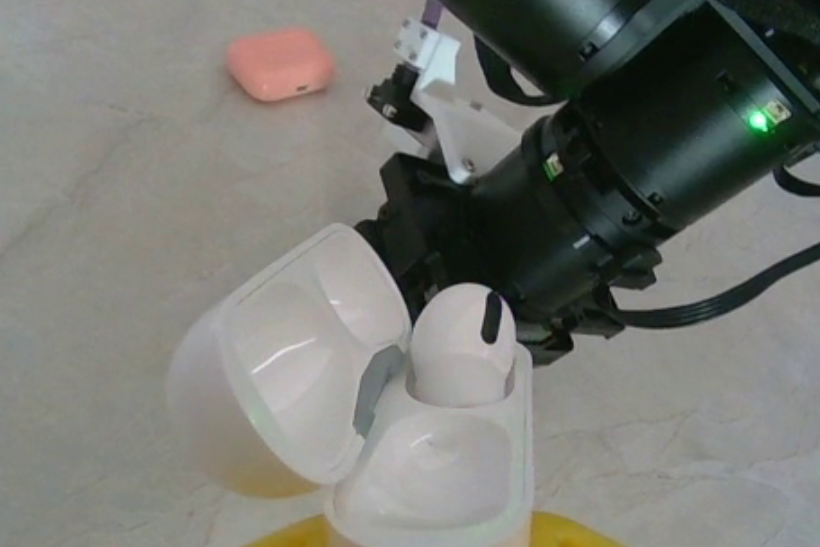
In this picture, the white charging case located at 434,517 is positioned, with respect to the closed salmon-pink case located at 283,62, to the right.
In image terms, the vertical direction the white charging case located at 434,517 must move to reach the closed salmon-pink case located at 283,62 is up.
Distance to the camera of the white charging case located at 434,517, compared with the closed salmon-pink case located at 283,62: closer.
